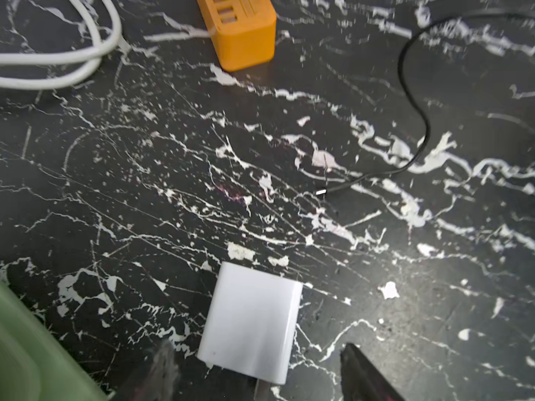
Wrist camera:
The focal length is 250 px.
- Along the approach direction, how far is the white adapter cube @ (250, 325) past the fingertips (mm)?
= 34
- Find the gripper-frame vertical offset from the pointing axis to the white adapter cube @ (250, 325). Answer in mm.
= down by 23
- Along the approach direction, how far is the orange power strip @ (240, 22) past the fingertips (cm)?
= 17.1
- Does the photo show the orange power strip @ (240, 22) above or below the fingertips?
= above
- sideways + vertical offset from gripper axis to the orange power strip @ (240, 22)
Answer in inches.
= left by 0.6, up by 5.0
